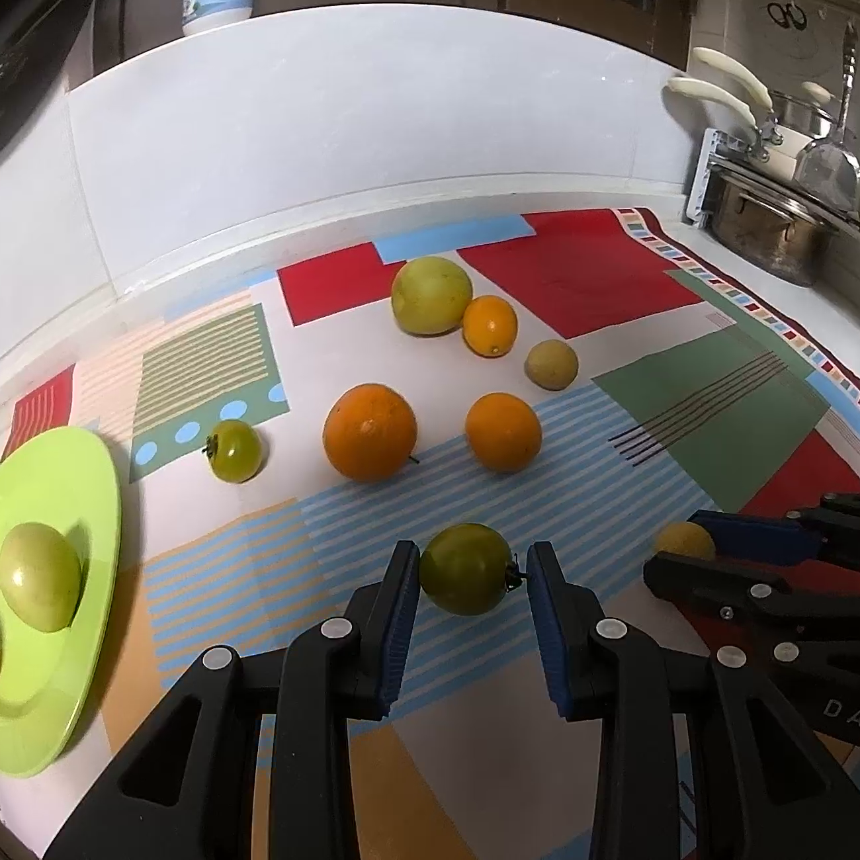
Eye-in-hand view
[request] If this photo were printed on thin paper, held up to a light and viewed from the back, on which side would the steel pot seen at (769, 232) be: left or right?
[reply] left
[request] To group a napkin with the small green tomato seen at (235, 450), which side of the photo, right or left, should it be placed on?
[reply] left
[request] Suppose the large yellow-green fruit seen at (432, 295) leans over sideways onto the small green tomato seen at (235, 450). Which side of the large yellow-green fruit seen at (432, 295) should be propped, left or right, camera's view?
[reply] left
